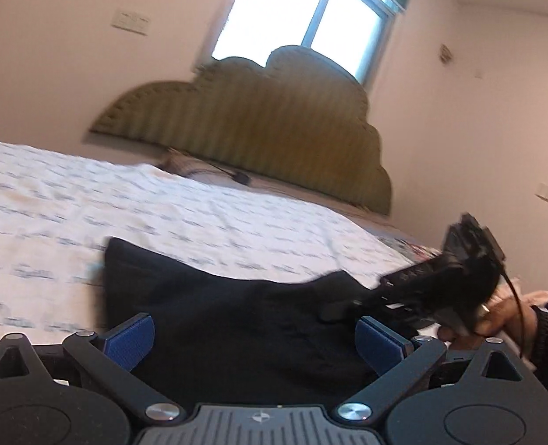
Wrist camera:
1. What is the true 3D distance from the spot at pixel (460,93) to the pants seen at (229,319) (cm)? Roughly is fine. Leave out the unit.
273
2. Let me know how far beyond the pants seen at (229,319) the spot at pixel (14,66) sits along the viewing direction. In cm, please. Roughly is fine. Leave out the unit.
69
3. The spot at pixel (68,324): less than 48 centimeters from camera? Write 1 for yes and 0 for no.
1
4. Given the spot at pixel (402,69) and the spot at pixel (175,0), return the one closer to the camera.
spot at pixel (175,0)
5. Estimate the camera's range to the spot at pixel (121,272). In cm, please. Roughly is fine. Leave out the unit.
26
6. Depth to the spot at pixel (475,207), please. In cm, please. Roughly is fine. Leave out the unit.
205
